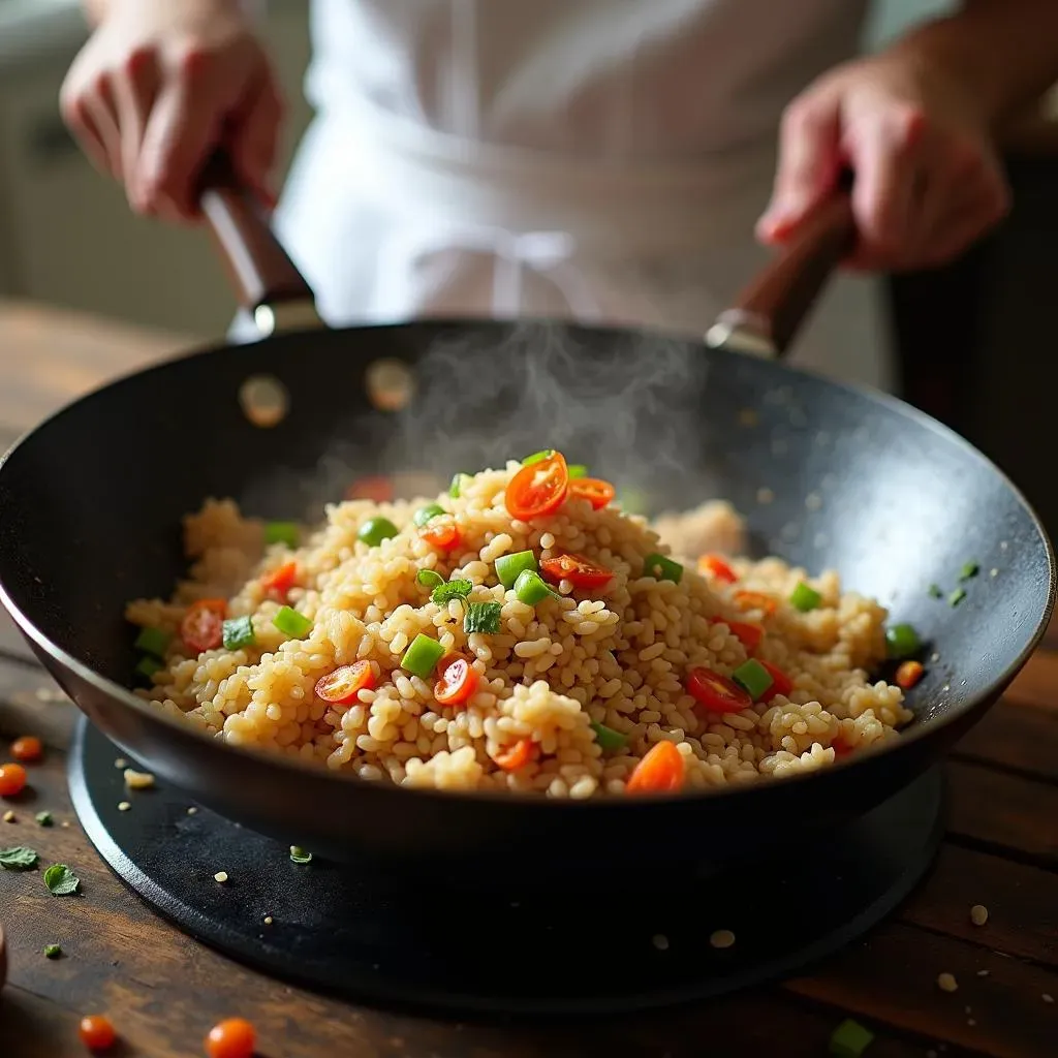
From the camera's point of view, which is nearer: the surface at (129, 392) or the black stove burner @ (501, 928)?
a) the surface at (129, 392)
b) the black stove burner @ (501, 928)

b

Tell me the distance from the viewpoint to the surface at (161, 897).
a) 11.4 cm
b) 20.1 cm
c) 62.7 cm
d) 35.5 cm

c

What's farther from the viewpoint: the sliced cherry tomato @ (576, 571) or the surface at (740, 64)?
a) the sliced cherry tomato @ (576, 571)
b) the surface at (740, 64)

b

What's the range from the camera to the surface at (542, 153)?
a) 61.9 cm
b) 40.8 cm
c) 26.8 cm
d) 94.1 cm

d

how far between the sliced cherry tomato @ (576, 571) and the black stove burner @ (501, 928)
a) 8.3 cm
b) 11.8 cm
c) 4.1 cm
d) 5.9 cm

b

